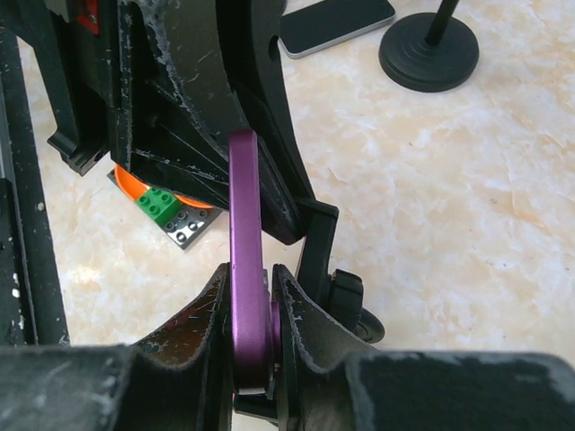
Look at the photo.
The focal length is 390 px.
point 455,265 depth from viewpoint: 374 millimeters
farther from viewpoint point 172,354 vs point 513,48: Point 513,48
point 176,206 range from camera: 389 millimeters
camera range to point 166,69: 94 millimeters
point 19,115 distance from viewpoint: 481 millimeters
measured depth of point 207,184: 160 millimeters
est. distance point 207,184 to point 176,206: 242 millimeters
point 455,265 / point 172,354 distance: 356 millimeters
